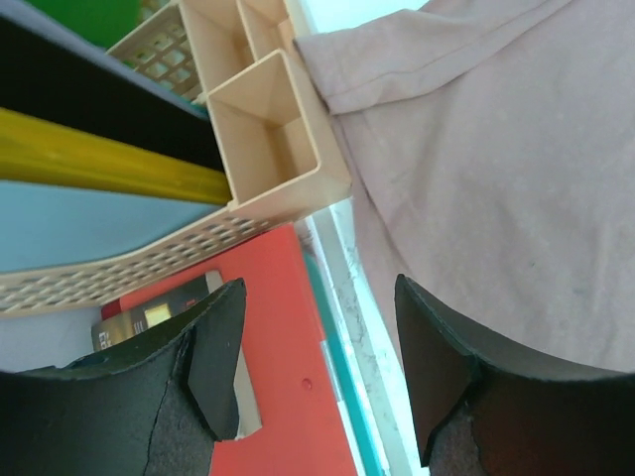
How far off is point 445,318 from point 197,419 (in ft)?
0.218

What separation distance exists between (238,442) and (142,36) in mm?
331

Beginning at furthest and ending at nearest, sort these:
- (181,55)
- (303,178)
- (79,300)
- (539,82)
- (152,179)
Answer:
1. (79,300)
2. (181,55)
3. (539,82)
4. (303,178)
5. (152,179)

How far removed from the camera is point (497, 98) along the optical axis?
0.271 meters

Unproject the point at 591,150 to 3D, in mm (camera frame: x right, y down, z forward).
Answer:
(174, -58, 249)

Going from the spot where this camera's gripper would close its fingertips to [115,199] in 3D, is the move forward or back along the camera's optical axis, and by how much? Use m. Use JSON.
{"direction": "forward", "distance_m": 0.050}

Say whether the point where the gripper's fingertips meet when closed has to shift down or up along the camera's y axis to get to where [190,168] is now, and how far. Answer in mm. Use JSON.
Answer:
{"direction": "up", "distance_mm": 62}

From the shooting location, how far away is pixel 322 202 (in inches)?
11.96

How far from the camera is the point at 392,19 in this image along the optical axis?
11.43 inches

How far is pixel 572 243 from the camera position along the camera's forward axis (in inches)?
9.88

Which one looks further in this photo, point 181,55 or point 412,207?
point 181,55

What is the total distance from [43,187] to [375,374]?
24.6cm

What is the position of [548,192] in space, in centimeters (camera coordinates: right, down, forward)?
(15.0, -3.1, 25.7)

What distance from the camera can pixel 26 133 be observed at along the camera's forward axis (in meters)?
0.153

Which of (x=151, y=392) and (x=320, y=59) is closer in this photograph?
(x=151, y=392)

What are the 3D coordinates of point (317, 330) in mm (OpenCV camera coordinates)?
(-4, 63, 271)

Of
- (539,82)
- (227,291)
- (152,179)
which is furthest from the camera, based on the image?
(539,82)

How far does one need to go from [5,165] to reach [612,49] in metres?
0.335

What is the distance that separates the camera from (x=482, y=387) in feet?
0.226

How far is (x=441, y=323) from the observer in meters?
0.097

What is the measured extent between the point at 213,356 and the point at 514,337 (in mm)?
228

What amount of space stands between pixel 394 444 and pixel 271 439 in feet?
0.308

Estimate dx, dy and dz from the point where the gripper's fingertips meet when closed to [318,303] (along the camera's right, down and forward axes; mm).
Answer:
(-1, 27, 130)

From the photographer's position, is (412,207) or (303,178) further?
(412,207)

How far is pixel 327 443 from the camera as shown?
0.876ft

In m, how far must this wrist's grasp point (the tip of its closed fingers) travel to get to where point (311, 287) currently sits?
0.132

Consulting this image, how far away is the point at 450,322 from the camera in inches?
3.85
